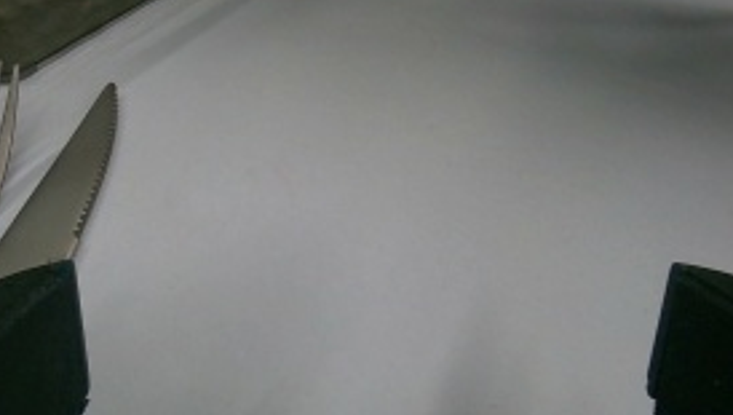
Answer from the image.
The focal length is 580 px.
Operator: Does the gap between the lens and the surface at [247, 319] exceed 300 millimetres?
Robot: no
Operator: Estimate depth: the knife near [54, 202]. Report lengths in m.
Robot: 0.165 metres
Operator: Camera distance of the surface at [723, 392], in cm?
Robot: 7.5 centimetres
